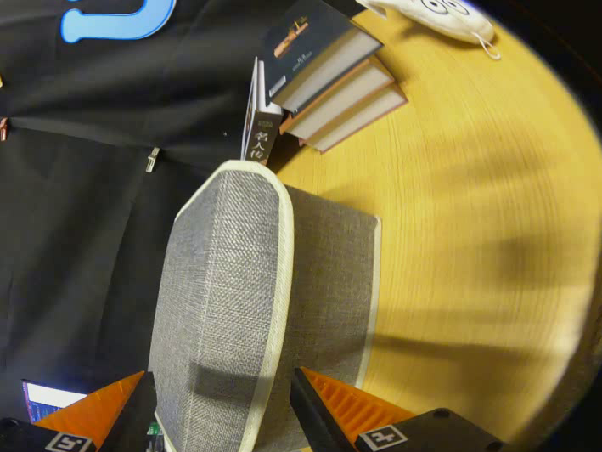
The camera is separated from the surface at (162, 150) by 97.7 cm.
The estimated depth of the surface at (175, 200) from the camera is 99.5 cm.
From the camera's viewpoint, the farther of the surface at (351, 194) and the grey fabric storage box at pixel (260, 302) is the surface at (351, 194).
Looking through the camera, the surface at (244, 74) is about 66.9 cm away.
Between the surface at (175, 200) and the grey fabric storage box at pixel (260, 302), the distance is 96.8 cm.
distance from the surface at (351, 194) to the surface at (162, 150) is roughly 91.4 cm
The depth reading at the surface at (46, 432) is 3.3 cm.
